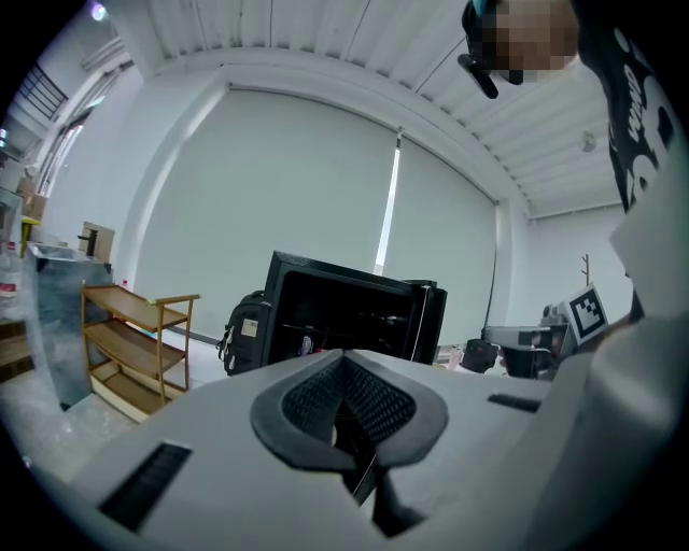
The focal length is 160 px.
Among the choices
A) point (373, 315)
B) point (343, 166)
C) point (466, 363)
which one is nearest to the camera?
point (373, 315)

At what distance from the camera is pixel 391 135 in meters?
1.288

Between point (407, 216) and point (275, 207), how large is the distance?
1055 mm

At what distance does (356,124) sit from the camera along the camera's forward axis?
1.190 metres

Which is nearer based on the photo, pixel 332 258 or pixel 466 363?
pixel 332 258

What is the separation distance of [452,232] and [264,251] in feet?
5.668

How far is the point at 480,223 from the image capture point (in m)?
1.629

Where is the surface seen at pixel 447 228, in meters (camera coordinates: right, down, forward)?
(1.046, -0.442, 1.437)

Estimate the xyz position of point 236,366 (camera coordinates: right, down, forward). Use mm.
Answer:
(-547, 483, 673)

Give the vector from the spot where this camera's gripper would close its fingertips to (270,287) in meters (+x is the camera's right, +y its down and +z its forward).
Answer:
(-0.157, -0.022, 0.206)

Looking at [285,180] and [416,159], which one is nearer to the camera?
[285,180]

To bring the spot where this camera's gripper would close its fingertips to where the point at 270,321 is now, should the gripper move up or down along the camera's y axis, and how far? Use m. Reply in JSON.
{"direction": "down", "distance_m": 0.048}

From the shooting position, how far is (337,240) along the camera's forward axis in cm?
113.4

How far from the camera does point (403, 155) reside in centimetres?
131.0

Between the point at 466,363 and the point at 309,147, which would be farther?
the point at 466,363

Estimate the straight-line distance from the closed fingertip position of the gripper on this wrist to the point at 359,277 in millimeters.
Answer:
256

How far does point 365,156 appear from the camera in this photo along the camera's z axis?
1.206 meters

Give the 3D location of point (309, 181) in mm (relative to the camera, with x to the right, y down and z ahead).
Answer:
(-245, -666, 1076)

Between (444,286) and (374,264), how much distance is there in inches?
31.11

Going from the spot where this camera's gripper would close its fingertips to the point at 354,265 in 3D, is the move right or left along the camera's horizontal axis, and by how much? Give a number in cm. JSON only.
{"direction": "right", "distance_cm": 7.5}

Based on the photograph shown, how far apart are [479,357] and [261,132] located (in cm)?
291.3

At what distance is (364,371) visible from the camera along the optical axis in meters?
0.085

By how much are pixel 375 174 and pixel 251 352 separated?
1521mm

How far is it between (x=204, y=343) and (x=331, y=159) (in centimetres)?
167.4

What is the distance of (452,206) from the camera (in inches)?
58.03

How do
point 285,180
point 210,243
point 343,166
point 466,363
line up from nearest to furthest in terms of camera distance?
point 210,243 → point 285,180 → point 343,166 → point 466,363

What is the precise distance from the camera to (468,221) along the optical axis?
1551 mm
